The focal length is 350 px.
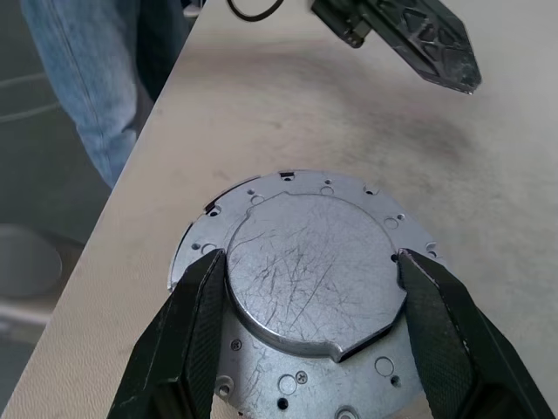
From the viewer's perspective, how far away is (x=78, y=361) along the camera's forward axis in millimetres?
113

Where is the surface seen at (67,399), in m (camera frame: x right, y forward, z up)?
(-0.064, 0.105, -0.059)

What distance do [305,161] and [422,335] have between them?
0.127m

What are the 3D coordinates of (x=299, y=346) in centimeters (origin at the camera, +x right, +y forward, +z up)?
(0.6, 8.7, -3.5)

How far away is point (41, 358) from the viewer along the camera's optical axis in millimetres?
114

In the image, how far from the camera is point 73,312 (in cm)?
12.6

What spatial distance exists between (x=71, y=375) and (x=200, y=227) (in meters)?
0.063

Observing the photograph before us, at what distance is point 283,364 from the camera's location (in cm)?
8.7

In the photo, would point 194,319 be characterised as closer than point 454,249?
Yes

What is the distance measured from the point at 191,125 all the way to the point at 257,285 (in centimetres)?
14.8

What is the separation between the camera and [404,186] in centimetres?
18.2

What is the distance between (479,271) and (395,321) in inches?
3.02

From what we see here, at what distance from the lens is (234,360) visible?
0.088 m

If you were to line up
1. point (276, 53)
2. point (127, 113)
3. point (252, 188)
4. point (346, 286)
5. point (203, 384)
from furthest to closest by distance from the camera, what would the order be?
point (127, 113) → point (276, 53) → point (252, 188) → point (346, 286) → point (203, 384)

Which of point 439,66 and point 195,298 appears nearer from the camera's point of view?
point 195,298

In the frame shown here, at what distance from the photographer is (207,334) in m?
0.079

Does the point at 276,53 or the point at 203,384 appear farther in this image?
the point at 276,53

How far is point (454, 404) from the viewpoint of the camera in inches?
2.69

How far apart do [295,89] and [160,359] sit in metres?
0.225

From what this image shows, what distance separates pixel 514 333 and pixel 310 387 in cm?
9.1

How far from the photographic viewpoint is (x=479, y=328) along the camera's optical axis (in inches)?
2.76

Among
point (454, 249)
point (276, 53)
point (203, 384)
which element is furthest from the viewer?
point (276, 53)

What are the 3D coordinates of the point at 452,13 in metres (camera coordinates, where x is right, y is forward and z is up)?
(0.086, 0.165, 0.095)
